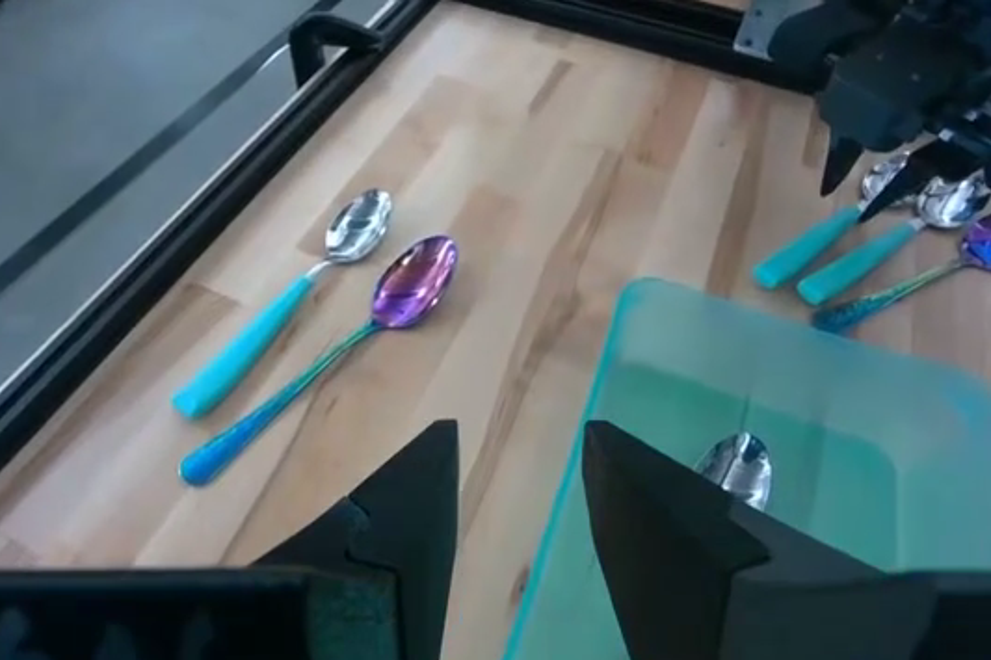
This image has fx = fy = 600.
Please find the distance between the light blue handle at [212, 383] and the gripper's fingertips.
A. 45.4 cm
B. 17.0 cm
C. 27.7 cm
C
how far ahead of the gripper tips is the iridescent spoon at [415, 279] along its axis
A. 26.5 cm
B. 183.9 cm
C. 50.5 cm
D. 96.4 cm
A
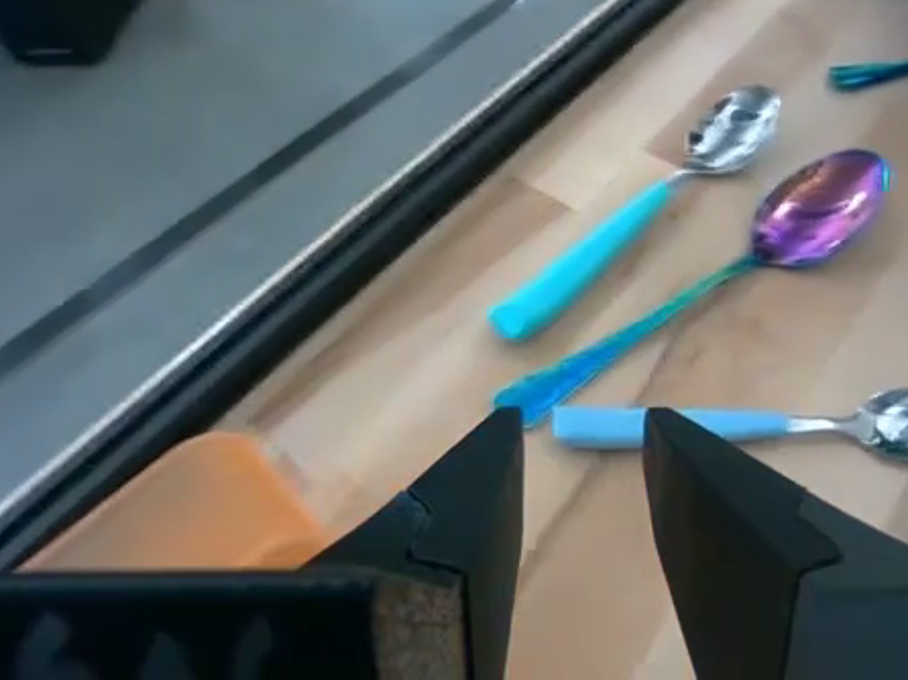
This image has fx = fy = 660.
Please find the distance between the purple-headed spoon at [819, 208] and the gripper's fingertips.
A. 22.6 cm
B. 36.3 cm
A
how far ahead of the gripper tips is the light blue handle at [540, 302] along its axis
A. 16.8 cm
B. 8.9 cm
A
